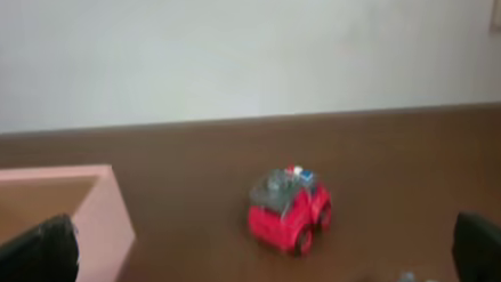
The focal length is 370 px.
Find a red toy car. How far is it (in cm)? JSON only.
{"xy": [289, 212], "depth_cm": 36.3}
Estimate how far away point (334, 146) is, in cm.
55.3
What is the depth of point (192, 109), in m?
0.664
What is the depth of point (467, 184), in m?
0.451
